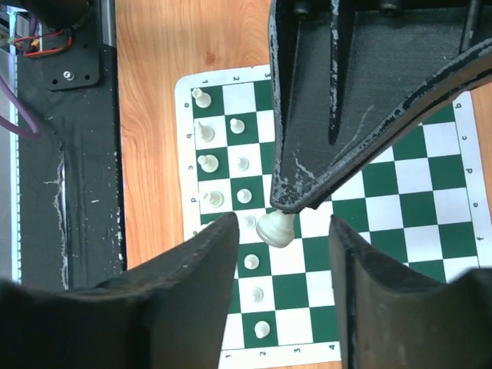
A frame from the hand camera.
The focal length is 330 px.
Is the fingertip distance to the thin green-and-white checked board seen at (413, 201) shorter than 50 centimetres? (Y/N)
Y

